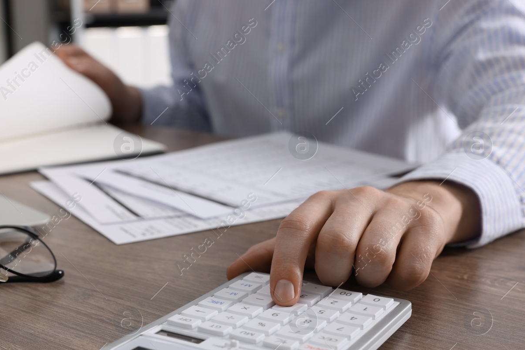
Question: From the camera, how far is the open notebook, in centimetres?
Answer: 89.7cm.

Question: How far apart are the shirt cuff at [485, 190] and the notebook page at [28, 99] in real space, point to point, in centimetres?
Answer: 46.2cm.

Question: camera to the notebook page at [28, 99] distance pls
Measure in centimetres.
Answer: 88.9cm.

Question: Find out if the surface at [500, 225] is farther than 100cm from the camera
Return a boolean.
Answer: False

